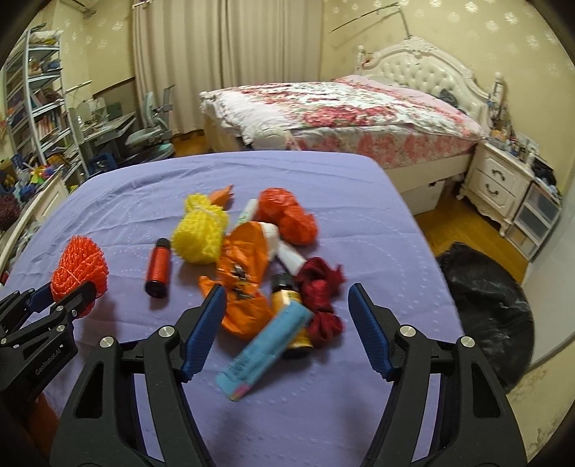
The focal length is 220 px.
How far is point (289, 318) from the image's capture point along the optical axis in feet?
0.447

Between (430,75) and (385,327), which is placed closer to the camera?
(385,327)

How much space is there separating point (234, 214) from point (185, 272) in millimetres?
100

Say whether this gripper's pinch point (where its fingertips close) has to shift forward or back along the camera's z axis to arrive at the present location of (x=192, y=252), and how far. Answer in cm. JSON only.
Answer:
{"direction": "forward", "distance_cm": 6.3}

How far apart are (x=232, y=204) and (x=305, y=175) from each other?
5.02 inches

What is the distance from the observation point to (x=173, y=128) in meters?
2.340

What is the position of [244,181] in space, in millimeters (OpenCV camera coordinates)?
(-70, -79, 338)

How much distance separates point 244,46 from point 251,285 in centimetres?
300.7

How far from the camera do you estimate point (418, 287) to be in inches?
7.36

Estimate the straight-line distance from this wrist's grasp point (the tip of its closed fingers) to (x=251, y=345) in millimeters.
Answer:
51

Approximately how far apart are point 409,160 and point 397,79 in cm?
171.8

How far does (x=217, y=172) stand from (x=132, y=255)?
20.8 cm

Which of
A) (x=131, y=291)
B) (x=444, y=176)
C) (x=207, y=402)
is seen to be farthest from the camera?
(x=444, y=176)

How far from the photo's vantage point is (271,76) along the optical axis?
2.406m

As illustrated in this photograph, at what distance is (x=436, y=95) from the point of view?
146.7cm

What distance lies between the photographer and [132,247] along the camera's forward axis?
0.233 m

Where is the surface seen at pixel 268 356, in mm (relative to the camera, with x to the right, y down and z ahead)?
(-13, 83, 130)

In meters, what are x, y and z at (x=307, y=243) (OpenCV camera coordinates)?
(0.019, 0.012, 0.227)

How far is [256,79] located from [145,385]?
3.088 meters

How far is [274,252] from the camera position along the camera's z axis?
0.669 ft

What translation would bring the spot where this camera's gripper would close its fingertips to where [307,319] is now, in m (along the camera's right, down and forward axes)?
(0.011, 0.021, 0.008)

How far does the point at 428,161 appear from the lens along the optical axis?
977mm

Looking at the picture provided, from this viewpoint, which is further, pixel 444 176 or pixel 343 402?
pixel 444 176

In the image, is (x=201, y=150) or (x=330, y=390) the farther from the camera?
(x=201, y=150)

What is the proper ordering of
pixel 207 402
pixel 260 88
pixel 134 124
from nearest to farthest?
pixel 207 402 → pixel 260 88 → pixel 134 124

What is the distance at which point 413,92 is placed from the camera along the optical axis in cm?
144.7

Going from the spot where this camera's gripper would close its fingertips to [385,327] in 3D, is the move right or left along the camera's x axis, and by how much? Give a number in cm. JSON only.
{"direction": "right", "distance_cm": 3.3}
